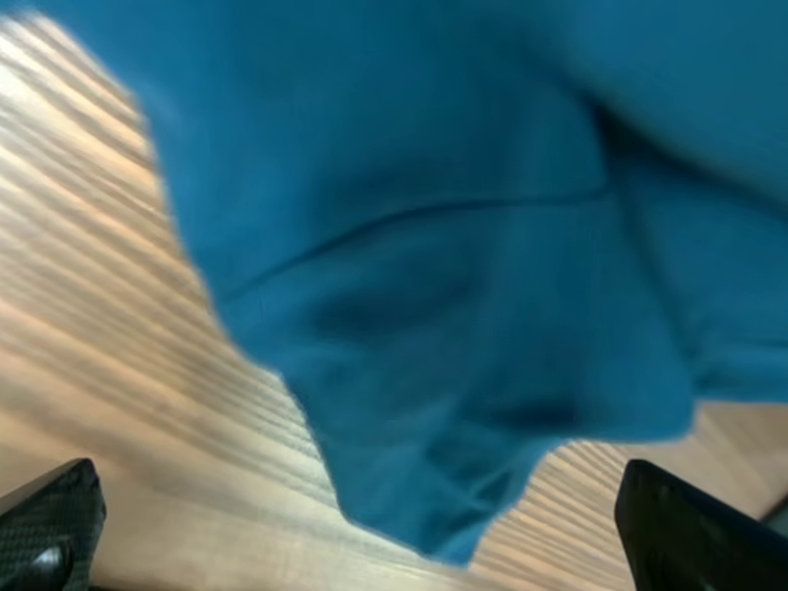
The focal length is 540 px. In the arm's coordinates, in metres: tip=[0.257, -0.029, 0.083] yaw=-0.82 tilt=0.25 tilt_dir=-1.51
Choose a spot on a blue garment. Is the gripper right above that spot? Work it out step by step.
Blue garment: pixel (532, 199)
Going straight down, the gripper lands at: (304, 232)
Error right in the picture ≈ 0.077 m
Error up in the picture ≈ 0.006 m
Picture right, in the arm's axes = (cos(yaw), sin(yaw)) = (cos(-0.82), sin(-0.82)) = (0.682, -0.731)
Picture up, in the arm's axes = (-sin(yaw), cos(yaw)) = (0.731, 0.682)
Move = error right × picture right + error up × picture up = 0.077 × (0.682, -0.731) + 0.006 × (0.731, 0.682) = (0.057, -0.052) m
Goal = tip + move = (0.257, -0.029) + (0.057, -0.052) = (0.314, -0.081) m
Distance to move = √(0.057² + (-0.052)²) = 0.077 m
Lined up (within 0.02 m)? 0.077 ≥ 0.02, so no
